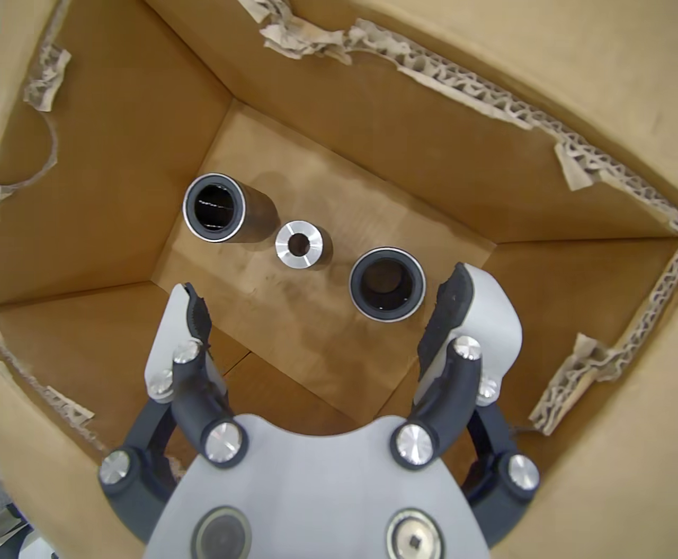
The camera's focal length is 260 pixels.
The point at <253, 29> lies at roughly 4.3 in from the camera.
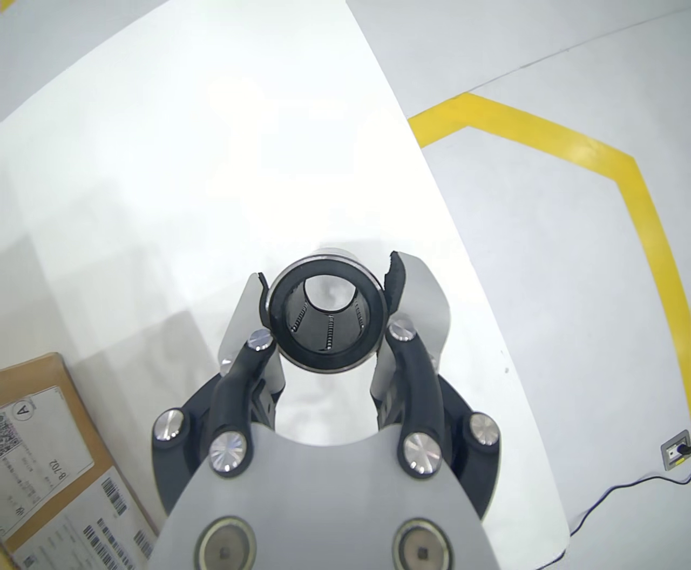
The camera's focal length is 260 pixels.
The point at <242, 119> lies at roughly 7.6 in from the camera.
